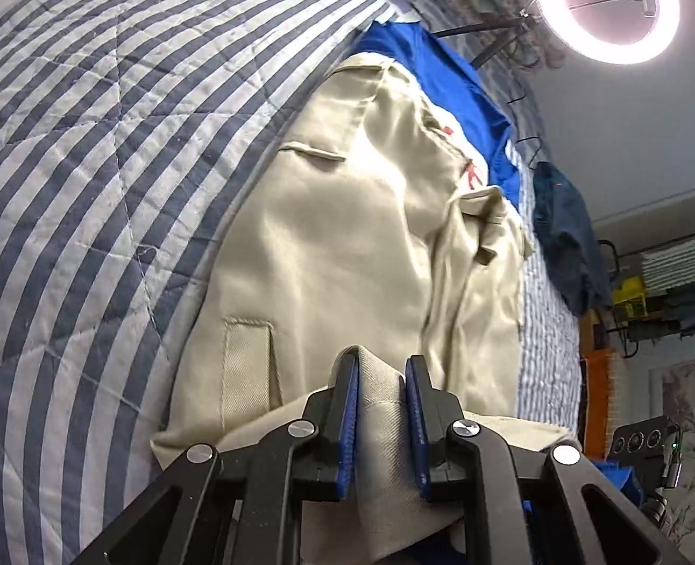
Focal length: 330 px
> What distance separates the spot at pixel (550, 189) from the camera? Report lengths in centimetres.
55.2
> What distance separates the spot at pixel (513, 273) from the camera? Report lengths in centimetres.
31.3
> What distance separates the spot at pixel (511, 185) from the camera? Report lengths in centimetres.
40.5
